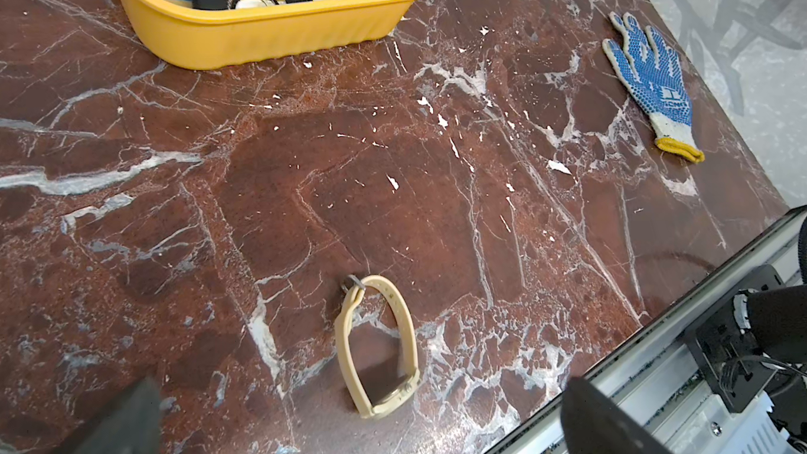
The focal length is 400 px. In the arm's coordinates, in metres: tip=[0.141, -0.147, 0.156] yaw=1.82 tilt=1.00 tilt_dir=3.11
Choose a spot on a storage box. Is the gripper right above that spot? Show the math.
Storage box: at (265, 32)
Going straight down, the gripper lands at: (256, 396)
Gap right in the picture ~ -0.025 m (as if seen from straight overhead; perspective puts the point's pixel right of the landing spot)
Gap up in the picture ~ 0.201 m
Picture right, in the arm's axes = (cos(yaw), sin(yaw)) = (cos(1.82), sin(1.82)) = (-0.247, 0.969)
Picture up, in the arm's axes = (-sin(yaw), cos(yaw)) = (-0.969, -0.247)
Move = gap right * picture right + gap up * picture up = -0.025 * (-0.247, 0.969) + 0.201 * (-0.969, -0.247) = (-0.189, -0.074) m
Goal = tip + move = (0.141, -0.147) + (-0.189, -0.074) = (-0.048, -0.221) m
Length of the move = sqrt((-0.189)**2 + (-0.074)**2) = 0.203 m
Lined up (within 0.02 m)? 0.203 >= 0.02, so no
